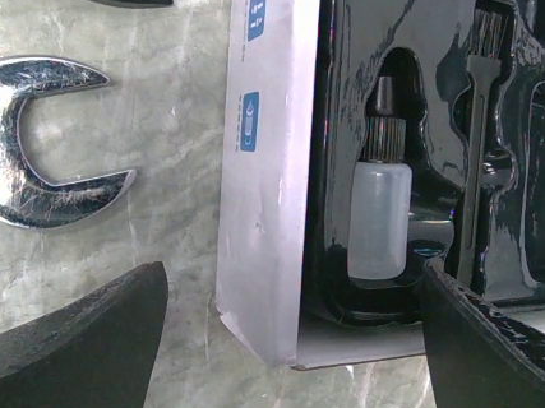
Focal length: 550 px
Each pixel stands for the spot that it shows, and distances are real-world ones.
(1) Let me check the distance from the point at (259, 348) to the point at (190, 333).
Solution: 5.5 cm
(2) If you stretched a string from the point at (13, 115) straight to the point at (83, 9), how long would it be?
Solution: 3.7 cm
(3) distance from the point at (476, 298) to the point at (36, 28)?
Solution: 13.6 cm
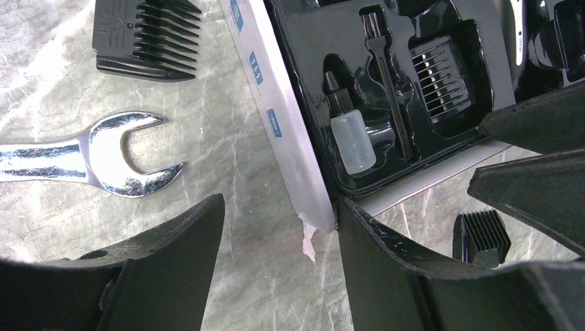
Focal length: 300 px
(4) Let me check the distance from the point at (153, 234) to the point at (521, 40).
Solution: 23.8 cm
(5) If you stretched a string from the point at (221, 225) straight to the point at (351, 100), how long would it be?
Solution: 9.1 cm
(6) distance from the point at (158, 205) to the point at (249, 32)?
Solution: 10.9 cm
